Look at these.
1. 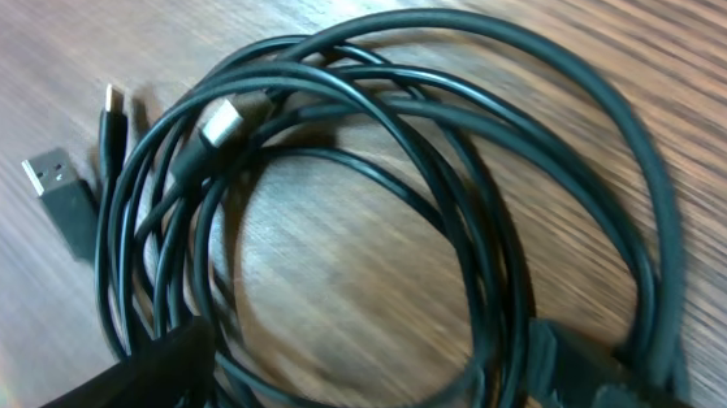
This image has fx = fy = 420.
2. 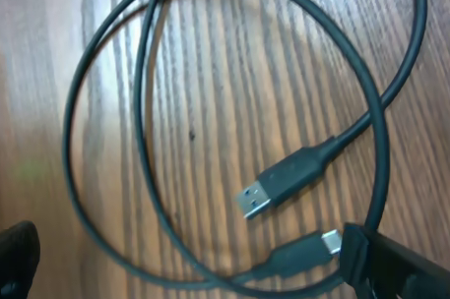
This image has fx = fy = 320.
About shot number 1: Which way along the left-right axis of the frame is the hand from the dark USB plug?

right

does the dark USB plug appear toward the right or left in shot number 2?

right

